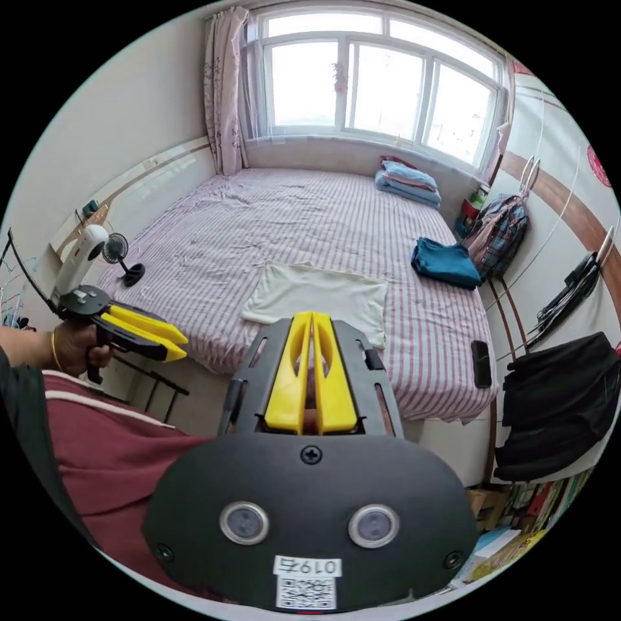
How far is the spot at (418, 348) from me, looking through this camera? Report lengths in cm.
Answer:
53.7 centimetres
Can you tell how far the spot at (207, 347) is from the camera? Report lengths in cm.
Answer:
56.7 centimetres
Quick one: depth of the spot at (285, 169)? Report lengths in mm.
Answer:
1523 millimetres
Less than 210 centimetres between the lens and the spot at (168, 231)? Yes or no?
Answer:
Yes
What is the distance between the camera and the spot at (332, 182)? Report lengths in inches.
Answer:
51.2 inches
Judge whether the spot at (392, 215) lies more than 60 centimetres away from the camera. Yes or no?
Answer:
Yes
